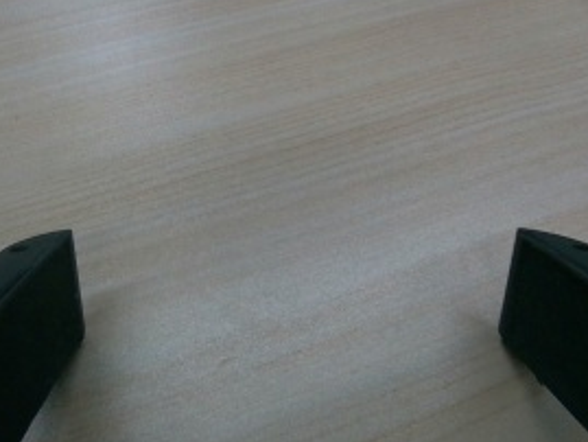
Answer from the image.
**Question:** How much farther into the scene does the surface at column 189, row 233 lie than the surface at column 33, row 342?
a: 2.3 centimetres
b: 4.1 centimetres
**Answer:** b

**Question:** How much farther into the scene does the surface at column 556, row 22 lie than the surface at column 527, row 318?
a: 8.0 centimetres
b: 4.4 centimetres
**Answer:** a

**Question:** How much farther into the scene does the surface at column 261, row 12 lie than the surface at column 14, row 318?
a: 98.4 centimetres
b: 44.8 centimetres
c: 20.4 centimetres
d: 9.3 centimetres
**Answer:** d

